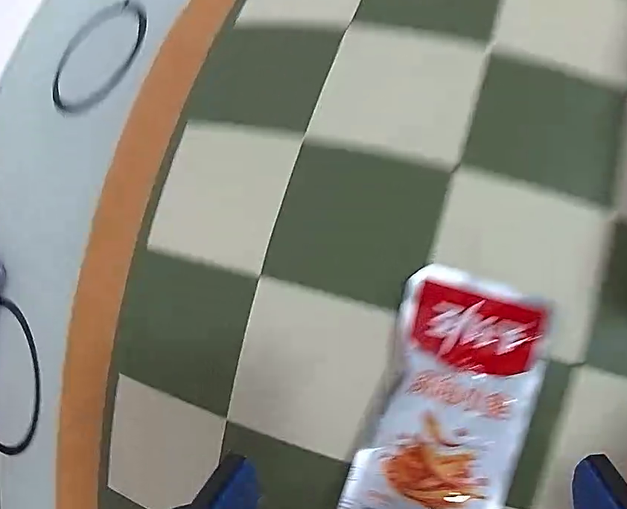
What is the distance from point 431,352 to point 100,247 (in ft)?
0.67

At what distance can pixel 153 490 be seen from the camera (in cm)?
22.8

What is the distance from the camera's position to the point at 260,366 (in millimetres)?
219

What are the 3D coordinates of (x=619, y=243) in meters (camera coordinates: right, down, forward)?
(0.140, -0.010, 0.178)

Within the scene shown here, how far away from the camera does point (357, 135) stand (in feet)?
0.73

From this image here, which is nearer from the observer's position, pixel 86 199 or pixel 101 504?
pixel 101 504

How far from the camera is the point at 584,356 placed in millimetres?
173

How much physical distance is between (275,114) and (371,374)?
144 mm

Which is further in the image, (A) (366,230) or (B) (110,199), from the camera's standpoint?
(B) (110,199)

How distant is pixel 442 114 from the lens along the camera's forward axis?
0.21m

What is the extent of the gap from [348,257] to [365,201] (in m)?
0.03

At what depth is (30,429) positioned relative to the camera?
26.8 cm

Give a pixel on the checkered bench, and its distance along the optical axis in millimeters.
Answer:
(351, 126), 226 millimeters

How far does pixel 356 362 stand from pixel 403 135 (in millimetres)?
111

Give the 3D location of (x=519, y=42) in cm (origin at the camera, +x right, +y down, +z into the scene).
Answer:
(10.1, -11.9, 20.9)

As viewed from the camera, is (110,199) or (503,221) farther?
(110,199)

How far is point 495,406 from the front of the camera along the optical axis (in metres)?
0.18

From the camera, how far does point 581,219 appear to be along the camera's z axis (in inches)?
7.30

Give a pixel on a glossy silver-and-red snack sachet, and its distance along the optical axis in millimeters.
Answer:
(448, 412), 185 millimeters
